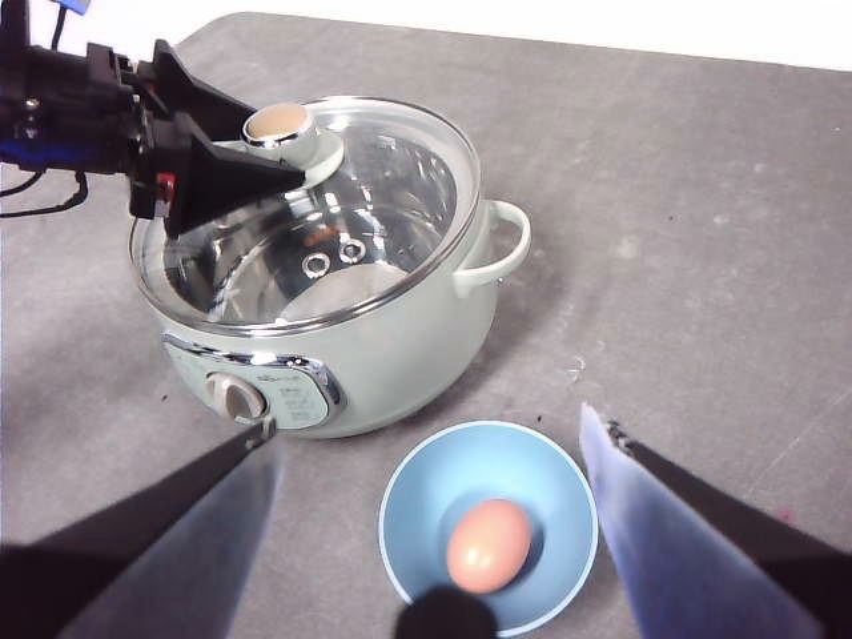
Calling sorted(objects, key=lambda o: o.y) on pixel coordinates with y pointing down, which is first, the egg at (x=489, y=539) or the lid? Answer: the lid
Dragging the mouse pointer from the egg at (x=489, y=539) to the lid in this image, which way would it move, right or left? Answer: left
Which way in the image would the lid need to slide to cover the egg at (x=489, y=539), right or left? Answer: right
